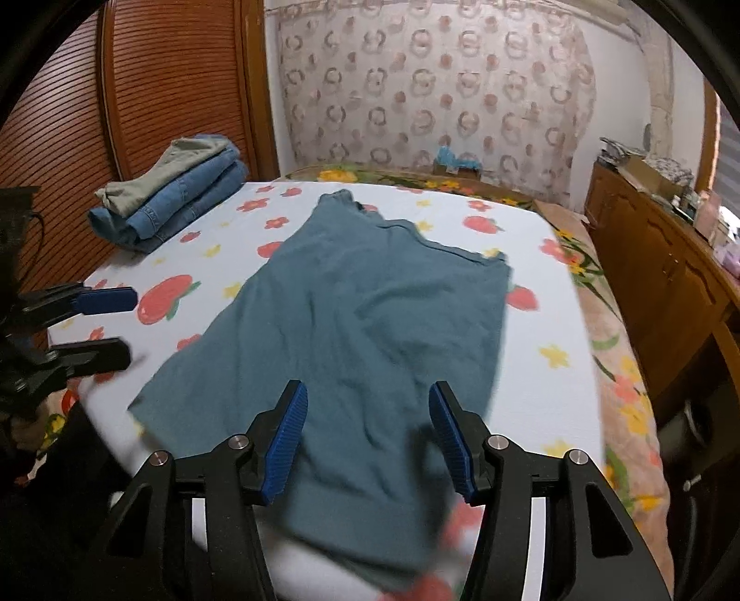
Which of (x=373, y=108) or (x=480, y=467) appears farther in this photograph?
(x=373, y=108)

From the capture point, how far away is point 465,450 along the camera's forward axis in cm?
7.8

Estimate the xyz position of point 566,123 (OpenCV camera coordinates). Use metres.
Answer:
(1.423, -1.403, 1.395)

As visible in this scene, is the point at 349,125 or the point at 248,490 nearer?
the point at 248,490

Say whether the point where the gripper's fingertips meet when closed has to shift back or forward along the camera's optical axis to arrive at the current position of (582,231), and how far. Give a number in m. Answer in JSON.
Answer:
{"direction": "forward", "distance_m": 0.930}

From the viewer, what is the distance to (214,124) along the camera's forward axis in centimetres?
89.9

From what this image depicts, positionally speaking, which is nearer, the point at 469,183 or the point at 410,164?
the point at 469,183

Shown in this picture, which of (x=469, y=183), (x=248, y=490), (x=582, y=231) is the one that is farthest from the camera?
(x=469, y=183)

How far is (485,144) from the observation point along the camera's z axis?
5.747ft

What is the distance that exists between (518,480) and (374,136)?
2377 millimetres

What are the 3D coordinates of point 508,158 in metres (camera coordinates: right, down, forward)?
(1.039, -1.182, 1.752)

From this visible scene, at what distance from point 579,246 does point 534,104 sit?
145.1 cm

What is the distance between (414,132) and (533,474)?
91.04 inches

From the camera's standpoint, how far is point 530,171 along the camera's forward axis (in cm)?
174.6

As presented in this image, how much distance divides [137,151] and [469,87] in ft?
6.57

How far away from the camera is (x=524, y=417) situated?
6.46 inches

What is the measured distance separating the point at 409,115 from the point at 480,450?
229.8 centimetres

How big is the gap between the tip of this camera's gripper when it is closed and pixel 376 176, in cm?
142.5

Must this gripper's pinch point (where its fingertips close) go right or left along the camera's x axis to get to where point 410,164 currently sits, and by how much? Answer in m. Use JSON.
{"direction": "right", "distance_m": 0.340}

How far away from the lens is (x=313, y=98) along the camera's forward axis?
5.965 feet

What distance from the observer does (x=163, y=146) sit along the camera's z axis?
713 millimetres

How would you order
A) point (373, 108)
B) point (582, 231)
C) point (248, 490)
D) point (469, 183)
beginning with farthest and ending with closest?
1. point (373, 108)
2. point (469, 183)
3. point (582, 231)
4. point (248, 490)

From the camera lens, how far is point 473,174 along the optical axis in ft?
5.81

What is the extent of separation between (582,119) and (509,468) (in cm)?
245.6

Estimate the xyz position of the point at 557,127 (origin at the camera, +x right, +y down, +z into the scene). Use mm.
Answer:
(1354, -1374, 1450)

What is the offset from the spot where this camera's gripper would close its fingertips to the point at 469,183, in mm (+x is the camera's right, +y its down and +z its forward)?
(539, -755, 1244)

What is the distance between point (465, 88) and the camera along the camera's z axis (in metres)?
1.52
